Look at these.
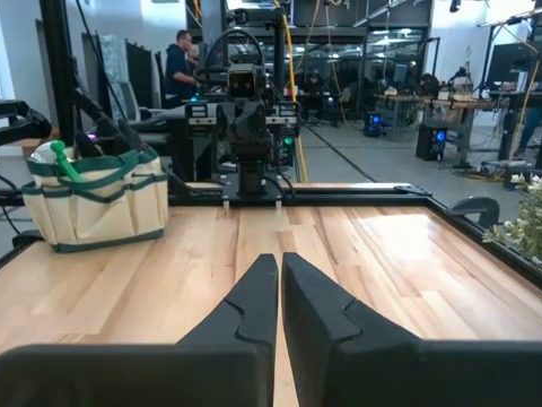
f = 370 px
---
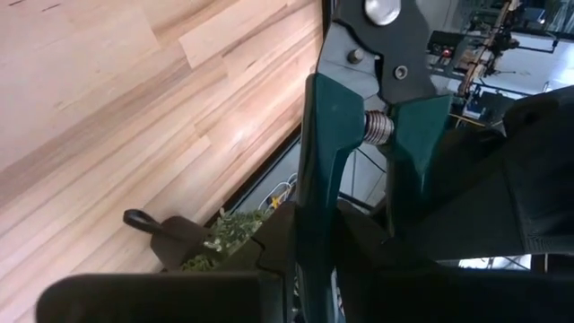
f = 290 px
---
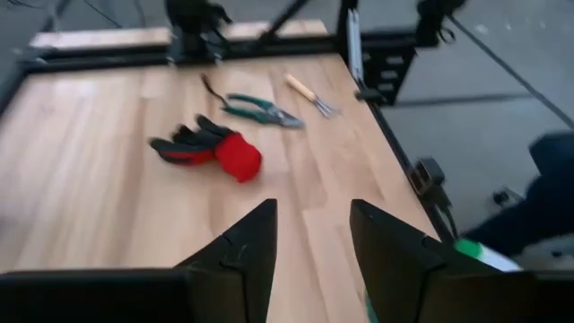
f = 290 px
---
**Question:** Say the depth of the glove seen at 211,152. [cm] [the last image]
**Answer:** 47.2 centimetres.

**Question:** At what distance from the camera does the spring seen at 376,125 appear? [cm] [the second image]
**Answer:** 9.3 centimetres.

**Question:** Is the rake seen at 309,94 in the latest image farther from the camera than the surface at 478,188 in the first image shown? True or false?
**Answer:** False.

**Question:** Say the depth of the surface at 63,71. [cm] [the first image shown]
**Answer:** 65.2 centimetres.

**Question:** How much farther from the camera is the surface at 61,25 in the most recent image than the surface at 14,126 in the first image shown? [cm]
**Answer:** 158.0 centimetres.

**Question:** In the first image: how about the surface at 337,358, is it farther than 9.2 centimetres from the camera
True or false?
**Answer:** False.

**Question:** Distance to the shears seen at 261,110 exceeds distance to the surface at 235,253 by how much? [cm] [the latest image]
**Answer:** 53.1 centimetres.

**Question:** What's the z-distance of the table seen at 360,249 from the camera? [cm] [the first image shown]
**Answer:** 57.4 centimetres.

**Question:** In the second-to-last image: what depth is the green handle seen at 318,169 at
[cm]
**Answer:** 9.0 centimetres.

